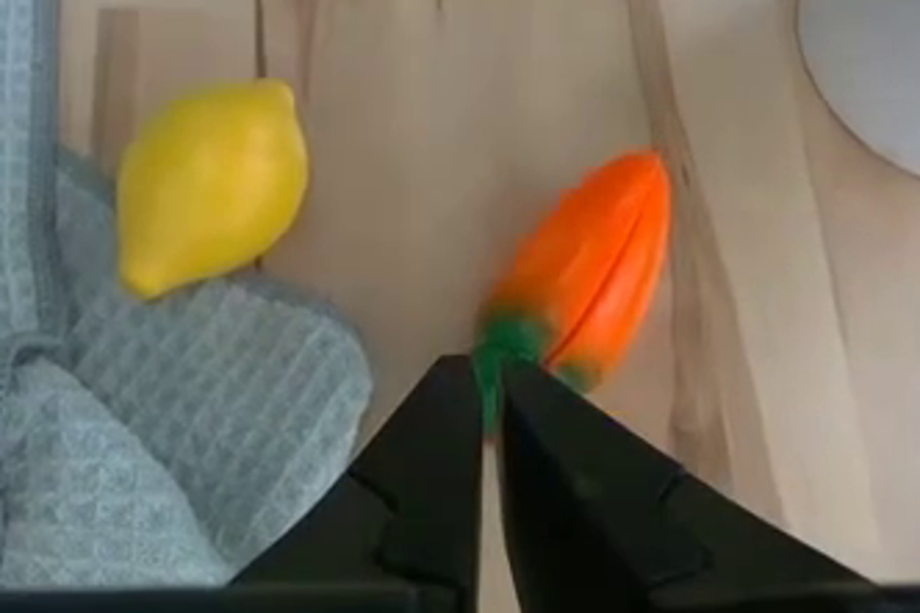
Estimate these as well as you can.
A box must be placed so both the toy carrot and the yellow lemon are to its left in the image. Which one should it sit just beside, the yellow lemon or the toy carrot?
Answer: The toy carrot.
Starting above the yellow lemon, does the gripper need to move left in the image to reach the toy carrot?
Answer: No.
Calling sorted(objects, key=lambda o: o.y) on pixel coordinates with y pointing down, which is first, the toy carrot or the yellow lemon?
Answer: The yellow lemon.
